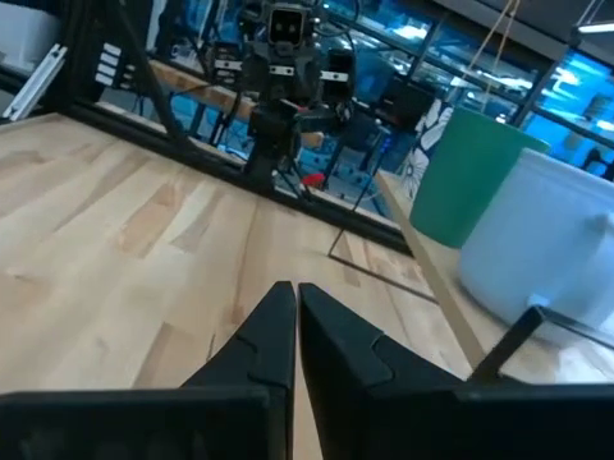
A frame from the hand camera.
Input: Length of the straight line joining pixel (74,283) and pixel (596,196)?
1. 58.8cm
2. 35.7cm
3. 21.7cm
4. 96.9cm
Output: 2
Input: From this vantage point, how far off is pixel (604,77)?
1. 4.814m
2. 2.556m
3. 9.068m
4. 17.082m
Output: 1
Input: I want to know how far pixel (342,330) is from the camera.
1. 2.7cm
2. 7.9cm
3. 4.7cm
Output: 2
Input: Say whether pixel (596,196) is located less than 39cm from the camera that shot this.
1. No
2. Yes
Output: 2
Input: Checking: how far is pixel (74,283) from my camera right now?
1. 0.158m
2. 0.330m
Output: 2
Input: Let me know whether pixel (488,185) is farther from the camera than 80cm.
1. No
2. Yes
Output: 1
